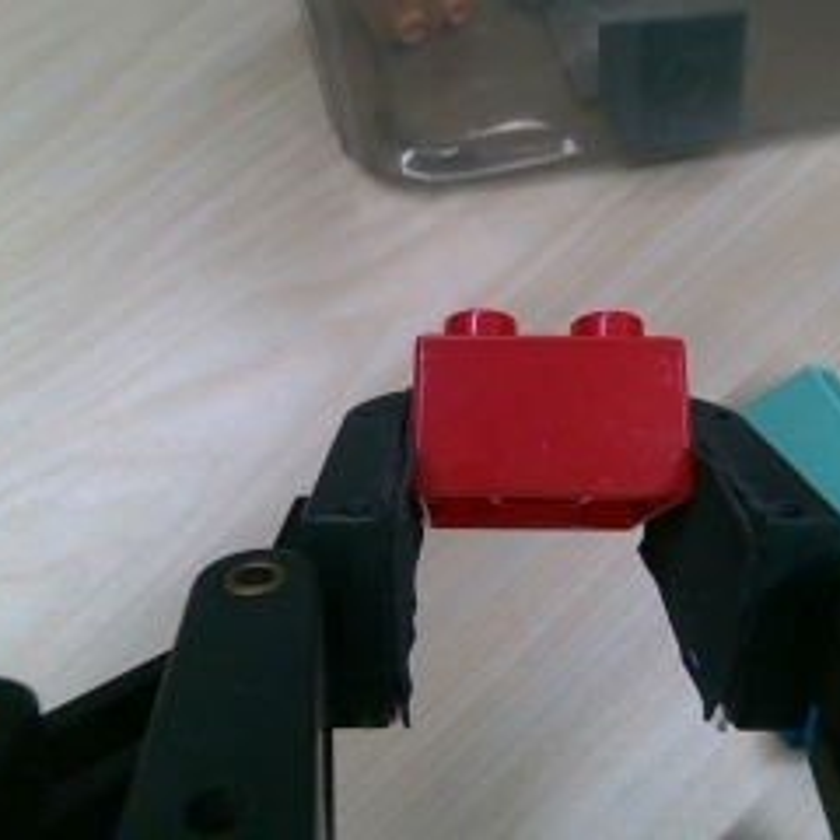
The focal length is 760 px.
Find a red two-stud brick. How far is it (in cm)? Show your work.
Position in the image: (547, 428)
Endpoints: (410, 416), (690, 423)
Apparent span = sqrt((690 - 410)^2 + (423 - 416)^2) = 280 px
Physical span ≈ 3.4 cm
Distance from the camera = focal length * physical span / apparent span = 760 * 3.4 / 280 = 9.2 cm
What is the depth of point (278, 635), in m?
0.063
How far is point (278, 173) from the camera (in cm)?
21.7
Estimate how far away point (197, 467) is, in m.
0.186
